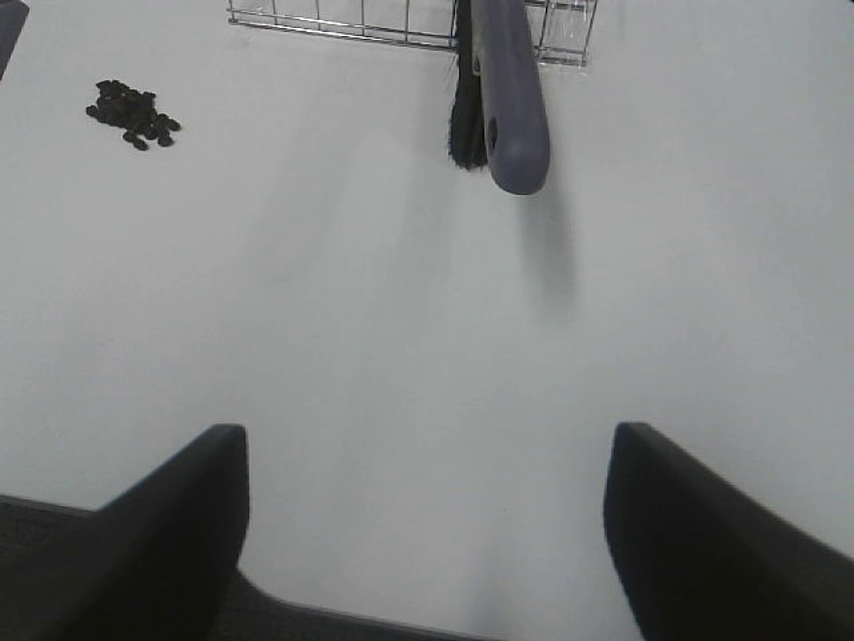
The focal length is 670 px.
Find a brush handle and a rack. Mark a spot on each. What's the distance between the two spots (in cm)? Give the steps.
Brush handle: pixel (514, 107), depth ≈ 30.5 cm
Rack: pixel (402, 23), depth ≈ 57.2 cm
Offset in the image plane ≈ 15.9 cm
Depth offset = 57.2 − 30.5 = 26.7 cm
Straight-line distance = √(offset in the image plane² + depth offset²) = √(15.9² + 26.7²) = 31.1 cm
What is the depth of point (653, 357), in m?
0.40
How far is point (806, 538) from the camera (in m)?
0.08
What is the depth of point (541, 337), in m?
0.41
